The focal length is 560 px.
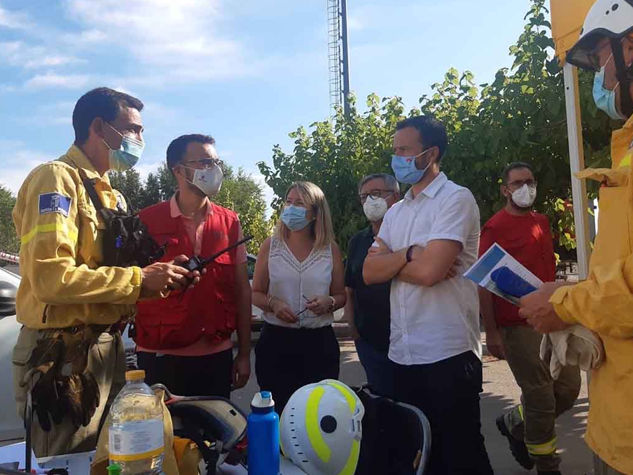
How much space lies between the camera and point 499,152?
5267mm

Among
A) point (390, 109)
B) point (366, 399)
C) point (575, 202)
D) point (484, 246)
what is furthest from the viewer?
point (390, 109)

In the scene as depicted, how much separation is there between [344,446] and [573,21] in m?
2.30

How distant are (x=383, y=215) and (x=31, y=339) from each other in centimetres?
252

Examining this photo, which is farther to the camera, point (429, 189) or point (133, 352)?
point (133, 352)

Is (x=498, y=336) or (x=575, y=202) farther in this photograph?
(x=498, y=336)

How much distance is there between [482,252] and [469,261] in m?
1.77

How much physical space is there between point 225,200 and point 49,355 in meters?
22.3

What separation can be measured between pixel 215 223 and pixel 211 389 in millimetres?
963

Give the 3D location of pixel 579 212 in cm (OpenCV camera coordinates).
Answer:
(129, -13, 275)

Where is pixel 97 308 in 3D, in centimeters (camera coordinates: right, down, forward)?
(-93, 30, 240)

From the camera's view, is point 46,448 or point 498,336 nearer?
point 46,448

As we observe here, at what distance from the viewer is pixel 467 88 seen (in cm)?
620

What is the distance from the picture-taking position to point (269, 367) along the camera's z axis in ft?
11.6

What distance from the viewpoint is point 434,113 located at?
636 centimetres

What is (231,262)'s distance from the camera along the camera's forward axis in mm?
3404

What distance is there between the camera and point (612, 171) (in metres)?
1.64

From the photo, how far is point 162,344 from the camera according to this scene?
306 centimetres

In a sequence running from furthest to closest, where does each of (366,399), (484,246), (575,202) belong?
(484,246), (575,202), (366,399)

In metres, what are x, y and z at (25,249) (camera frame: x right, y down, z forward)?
(-1.19, 0.05, 2.29)

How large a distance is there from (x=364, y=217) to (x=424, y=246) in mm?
4506

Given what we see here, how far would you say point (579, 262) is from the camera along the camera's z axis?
2.65 meters

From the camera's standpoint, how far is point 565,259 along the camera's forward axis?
10804mm
